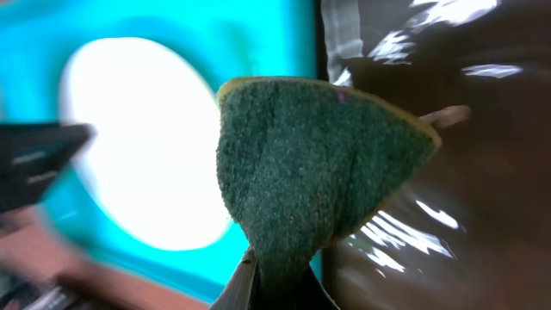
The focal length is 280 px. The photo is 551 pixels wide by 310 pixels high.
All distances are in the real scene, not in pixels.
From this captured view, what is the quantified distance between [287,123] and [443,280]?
0.17 metres

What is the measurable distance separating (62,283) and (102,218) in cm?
23.8

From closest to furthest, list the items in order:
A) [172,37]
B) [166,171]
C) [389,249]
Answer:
[389,249] < [172,37] < [166,171]

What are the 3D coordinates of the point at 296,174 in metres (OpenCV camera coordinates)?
(0.006, 0.005, 0.075)

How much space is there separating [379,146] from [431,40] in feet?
0.32

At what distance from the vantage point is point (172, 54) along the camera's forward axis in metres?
0.22

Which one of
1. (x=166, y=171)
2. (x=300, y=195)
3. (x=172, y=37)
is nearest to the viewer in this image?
(x=300, y=195)

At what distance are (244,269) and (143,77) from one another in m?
0.22

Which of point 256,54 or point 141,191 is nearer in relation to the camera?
point 256,54

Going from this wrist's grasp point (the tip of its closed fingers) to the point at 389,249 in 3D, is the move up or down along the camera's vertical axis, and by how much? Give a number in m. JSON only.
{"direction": "down", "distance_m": 0.028}

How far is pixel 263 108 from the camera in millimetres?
80

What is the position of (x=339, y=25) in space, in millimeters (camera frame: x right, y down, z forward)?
(37, -72, 156)

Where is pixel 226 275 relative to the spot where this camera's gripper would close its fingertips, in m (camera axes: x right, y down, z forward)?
(-0.045, 0.084, 0.177)

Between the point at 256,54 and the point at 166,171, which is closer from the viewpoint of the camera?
the point at 256,54

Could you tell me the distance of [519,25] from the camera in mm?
122

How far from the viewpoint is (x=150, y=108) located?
0.25m

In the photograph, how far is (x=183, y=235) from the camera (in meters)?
0.28

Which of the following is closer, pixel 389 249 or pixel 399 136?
pixel 399 136

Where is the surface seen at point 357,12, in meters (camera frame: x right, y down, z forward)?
(0.046, -0.076, 0.150)

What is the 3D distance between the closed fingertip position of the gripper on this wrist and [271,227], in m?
0.03

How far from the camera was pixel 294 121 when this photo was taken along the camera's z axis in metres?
0.08

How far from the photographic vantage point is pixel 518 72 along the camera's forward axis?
0.417ft

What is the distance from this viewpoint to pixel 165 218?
0.29m

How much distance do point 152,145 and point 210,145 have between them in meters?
0.07

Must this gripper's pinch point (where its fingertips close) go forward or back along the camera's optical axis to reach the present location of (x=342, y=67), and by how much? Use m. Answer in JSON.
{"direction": "forward", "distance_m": 0.068}

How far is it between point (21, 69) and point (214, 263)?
32.9 centimetres

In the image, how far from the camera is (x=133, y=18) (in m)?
0.23
